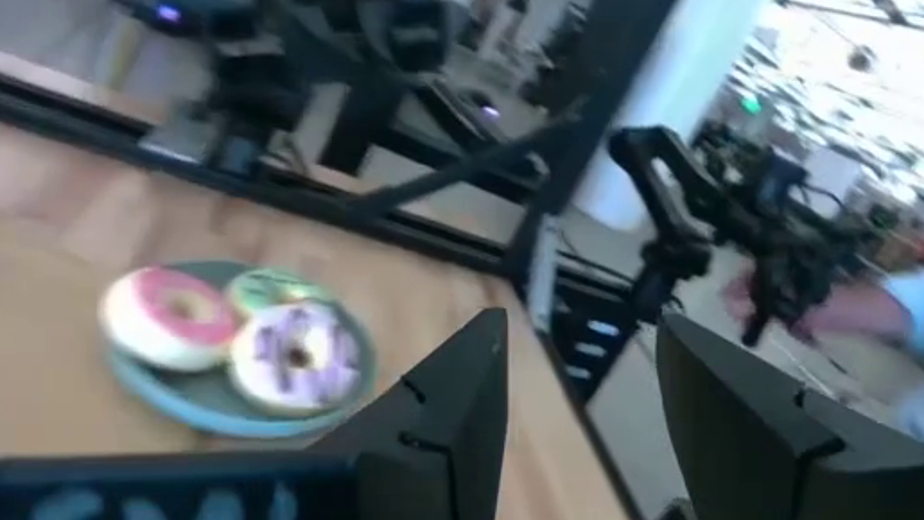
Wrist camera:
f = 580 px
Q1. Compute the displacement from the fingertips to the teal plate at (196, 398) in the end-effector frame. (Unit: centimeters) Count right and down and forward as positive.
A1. -21.2, 15.2, 18.8

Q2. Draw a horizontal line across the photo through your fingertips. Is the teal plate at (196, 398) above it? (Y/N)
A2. N

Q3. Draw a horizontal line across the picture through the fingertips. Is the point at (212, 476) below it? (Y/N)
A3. Y

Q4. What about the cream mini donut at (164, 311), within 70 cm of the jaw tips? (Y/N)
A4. Y

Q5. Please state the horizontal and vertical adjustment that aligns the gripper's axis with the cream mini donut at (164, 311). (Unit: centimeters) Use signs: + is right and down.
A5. -23.1, 10.3

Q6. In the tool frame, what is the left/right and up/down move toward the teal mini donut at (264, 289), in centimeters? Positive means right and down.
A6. -20.4, 12.1

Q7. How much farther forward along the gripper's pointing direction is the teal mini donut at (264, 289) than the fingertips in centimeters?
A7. 27.3

